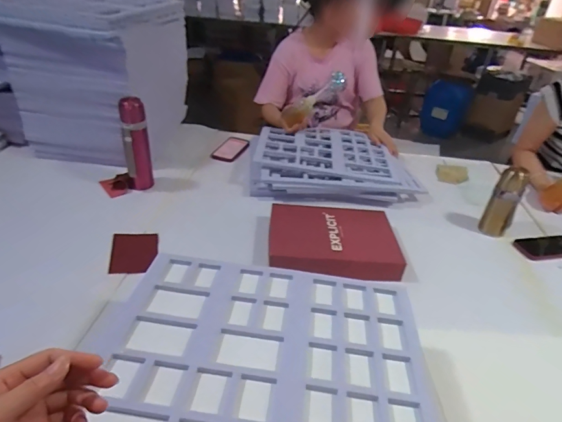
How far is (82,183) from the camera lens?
105.8cm

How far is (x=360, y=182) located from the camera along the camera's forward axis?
1.126m

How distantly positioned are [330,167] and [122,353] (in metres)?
0.847

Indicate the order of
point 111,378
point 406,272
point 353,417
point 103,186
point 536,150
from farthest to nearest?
point 536,150, point 103,186, point 406,272, point 353,417, point 111,378

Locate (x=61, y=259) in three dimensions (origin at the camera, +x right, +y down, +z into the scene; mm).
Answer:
(-683, 150, 1165)

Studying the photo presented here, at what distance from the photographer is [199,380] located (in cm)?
46.1

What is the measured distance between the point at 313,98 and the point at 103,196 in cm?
74.5

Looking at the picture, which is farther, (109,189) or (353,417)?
(109,189)

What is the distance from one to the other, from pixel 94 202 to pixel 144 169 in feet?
0.637

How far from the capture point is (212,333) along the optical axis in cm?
52.1

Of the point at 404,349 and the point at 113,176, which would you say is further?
the point at 113,176

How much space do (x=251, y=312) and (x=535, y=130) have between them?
4.468ft

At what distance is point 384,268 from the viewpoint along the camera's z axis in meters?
0.836

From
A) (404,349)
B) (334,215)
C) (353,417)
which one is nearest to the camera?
(353,417)

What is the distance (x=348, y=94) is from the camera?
1.614 m

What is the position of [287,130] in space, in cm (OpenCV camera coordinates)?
(2.4, -28.6, 132.7)

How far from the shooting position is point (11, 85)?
1027 mm

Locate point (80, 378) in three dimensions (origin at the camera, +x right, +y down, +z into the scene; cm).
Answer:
(-18.2, 15.2, 33.9)

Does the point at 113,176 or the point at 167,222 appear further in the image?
the point at 167,222

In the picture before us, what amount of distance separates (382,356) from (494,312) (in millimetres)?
435

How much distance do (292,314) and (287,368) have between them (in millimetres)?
96

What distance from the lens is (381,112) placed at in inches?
59.81

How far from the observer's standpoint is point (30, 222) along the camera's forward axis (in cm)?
108.2
